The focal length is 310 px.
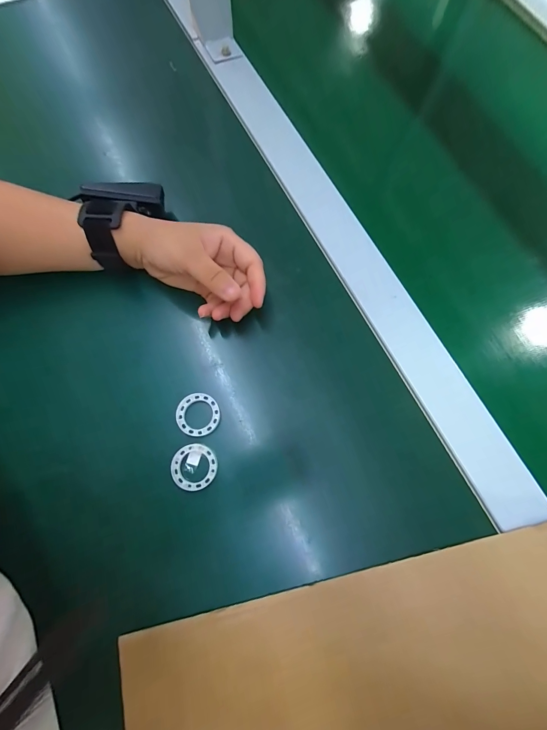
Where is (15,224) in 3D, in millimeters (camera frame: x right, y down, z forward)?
(-207, -112, 252)

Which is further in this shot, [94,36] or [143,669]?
[94,36]

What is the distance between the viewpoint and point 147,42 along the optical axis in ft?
1.92

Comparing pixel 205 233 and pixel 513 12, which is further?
pixel 513 12

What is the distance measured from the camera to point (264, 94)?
0.47 metres

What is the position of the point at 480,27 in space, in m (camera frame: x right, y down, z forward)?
(0.366, -0.596, 0.554)

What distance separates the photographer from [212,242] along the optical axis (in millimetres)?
262

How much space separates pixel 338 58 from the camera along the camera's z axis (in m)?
1.26

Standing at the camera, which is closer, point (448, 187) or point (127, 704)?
point (127, 704)

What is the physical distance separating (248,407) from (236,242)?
36.1 cm

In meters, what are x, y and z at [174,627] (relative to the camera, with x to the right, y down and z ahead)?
(-0.072, 0.192, 0.229)

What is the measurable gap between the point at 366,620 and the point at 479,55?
3.009 feet

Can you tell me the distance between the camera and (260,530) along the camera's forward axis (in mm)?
455

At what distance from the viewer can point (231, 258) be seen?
27.2 cm

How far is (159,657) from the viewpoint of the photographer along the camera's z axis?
0.717 feet

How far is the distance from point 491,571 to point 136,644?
26.9 centimetres

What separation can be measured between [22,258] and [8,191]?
53mm

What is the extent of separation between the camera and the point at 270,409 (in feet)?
1.94

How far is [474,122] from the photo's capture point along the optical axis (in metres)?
0.70

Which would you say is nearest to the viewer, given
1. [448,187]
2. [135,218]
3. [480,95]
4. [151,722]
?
[151,722]

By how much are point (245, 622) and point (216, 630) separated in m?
0.02

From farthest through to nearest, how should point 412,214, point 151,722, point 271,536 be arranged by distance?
point 412,214 > point 271,536 > point 151,722

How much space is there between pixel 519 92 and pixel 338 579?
918 millimetres
